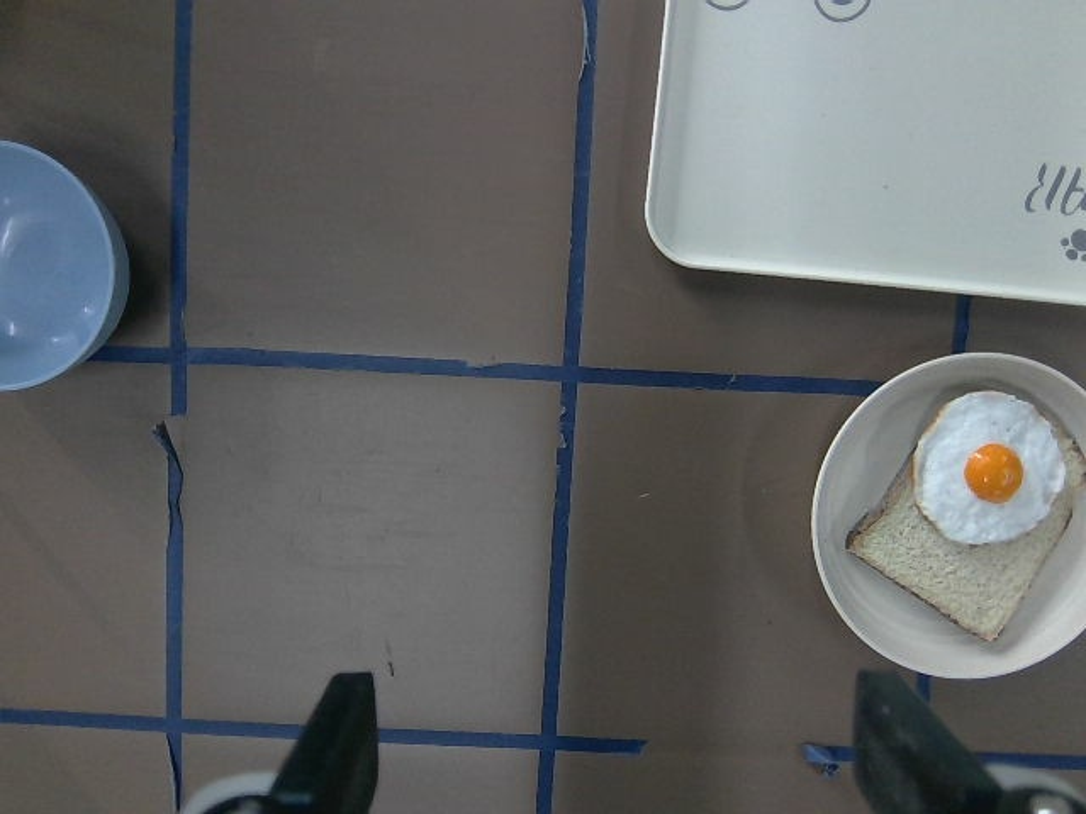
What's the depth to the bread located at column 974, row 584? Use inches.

18.9 inches.

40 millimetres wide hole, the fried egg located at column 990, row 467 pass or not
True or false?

False.

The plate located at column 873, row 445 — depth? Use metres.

0.487 metres.

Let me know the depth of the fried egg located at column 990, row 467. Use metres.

0.462 metres.

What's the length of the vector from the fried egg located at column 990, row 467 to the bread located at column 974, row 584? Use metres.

0.075 metres.

